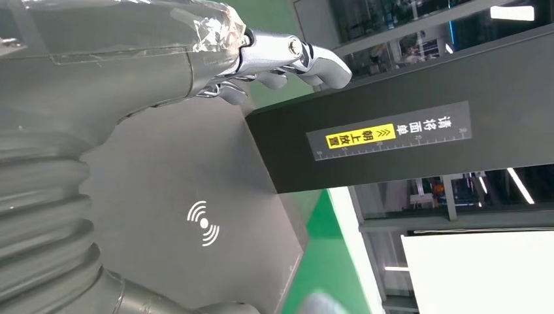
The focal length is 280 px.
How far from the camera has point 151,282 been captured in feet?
0.823
